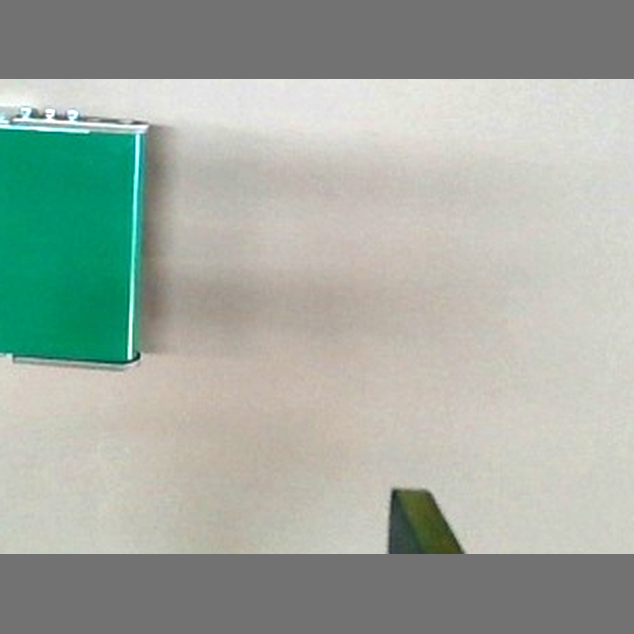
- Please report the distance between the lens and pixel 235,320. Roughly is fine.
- 588 millimetres
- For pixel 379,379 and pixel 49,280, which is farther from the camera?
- pixel 379,379
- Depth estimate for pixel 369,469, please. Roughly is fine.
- 641 millimetres
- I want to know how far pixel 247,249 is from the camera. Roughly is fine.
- 569 millimetres
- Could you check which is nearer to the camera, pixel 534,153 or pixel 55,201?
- pixel 55,201
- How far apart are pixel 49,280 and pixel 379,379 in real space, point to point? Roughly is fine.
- 251 millimetres
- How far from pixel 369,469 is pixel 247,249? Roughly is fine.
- 197 millimetres
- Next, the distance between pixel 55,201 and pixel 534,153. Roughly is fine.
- 319 millimetres
